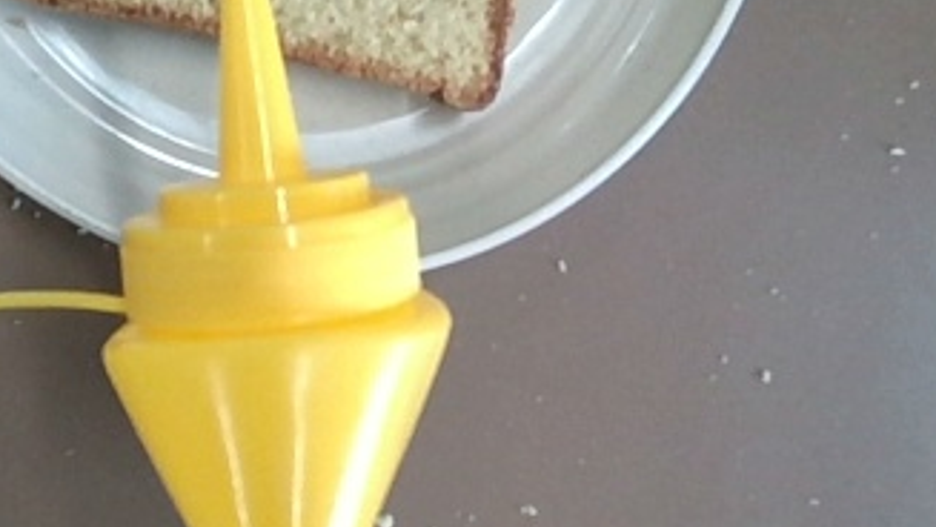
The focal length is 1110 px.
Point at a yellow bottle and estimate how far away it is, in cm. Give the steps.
Position in the image: (276, 353)
Opposite edges: (127, 309), (418, 414)
Size in the image = sqrt((418 - 127)^2 + (414 - 309)^2) = 309 px
Real size: about 4.1 cm
Distance = focal length * real size / size in the image = 1110 * 4.1 / 309 = 14.7 cm
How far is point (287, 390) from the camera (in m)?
0.137
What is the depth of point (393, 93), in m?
0.247
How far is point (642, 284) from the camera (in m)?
0.282
